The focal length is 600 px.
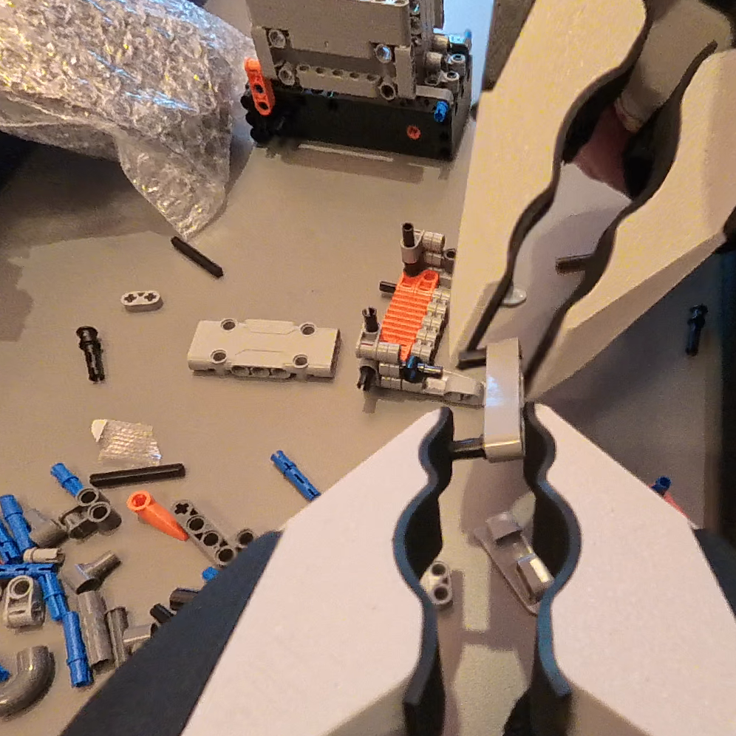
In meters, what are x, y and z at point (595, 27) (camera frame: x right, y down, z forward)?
(0.053, -0.077, 0.144)

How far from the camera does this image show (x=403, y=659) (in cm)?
6.8

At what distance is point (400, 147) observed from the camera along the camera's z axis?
33.8 centimetres

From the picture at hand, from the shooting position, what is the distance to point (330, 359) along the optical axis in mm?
249

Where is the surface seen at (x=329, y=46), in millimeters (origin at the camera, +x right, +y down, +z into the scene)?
(-12, -138, 303)

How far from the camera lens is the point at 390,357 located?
0.23 meters

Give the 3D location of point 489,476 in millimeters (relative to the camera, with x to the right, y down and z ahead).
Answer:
(46, 41, 216)

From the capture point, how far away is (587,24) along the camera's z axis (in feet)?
0.47

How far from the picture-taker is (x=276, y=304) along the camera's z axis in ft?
0.93

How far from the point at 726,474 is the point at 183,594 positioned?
192mm

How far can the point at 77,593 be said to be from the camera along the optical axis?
20.3 centimetres

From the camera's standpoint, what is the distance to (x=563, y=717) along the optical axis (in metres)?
0.06

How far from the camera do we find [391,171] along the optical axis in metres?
0.33
